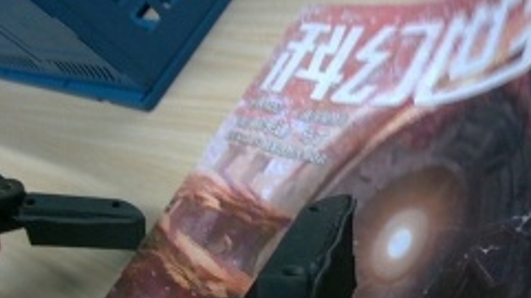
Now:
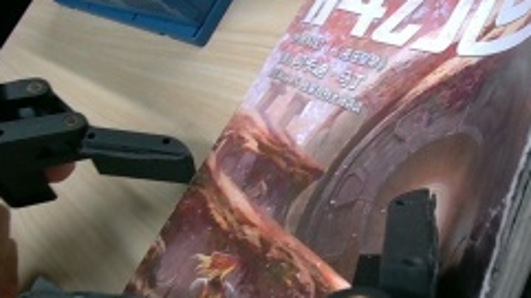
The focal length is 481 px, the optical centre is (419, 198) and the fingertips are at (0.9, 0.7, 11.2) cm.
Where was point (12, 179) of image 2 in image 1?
out of view
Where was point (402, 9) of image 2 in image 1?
[358, 75]
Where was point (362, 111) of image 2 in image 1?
[327, 162]
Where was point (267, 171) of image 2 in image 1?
[231, 226]
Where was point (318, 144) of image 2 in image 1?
[284, 196]
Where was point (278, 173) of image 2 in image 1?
[244, 227]
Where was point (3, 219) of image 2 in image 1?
out of view
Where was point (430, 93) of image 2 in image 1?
[393, 138]
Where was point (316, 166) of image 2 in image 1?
[283, 216]
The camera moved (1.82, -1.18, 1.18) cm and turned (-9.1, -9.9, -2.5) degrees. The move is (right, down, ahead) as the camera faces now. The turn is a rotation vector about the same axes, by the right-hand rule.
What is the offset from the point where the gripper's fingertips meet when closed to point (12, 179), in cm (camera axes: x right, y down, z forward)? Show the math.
In image 1: out of view, so can't triangulate
Depth ≈ 19.8 cm
Right of the camera ≈ -17.0 cm
Down from the camera ≈ -0.8 cm
From the fingertips = (right, down, depth) - fingertips = (-17.0, -0.8, 19.8) - (0.9, 0.7, 11.2) = (-17.9, -1.5, 8.6) cm
Between the fingers? no
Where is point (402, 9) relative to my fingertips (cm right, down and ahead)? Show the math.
In image 1: (358, 75)
Lens distortion: small
Without the rotation = (358, 75) rotated by (9.1, 9.9, 2.5) degrees = (448, -11)
Disparity in x = 448 - 402 = 46 px
Pixels from centre = 448 - 419 = 29 px
Depth = (focal length · move right - pixels from centre · move ahead) / disparity = (481 · 1.82 - 29 · 1.18) / 46 = (875.42 - 34.22) / 46 = 841.2 / 46 = 18.3 cm
Right of the camera = (x - centre x) · depth / focal length = (402 - 419) · 18.3 / 481 = -0.6 cm
Down from the camera = (y - centre y) · depth / focal length = (9 - 198) · 18.3 / 481 = -7.2 cm
From the fingertips = (right, down, depth) - fingertips = (-0.6, -7.2, 18.3) - (0.9, 0.7, 11.2) = (-1.5, -7.9, 7.1) cm
Between the fingers? no
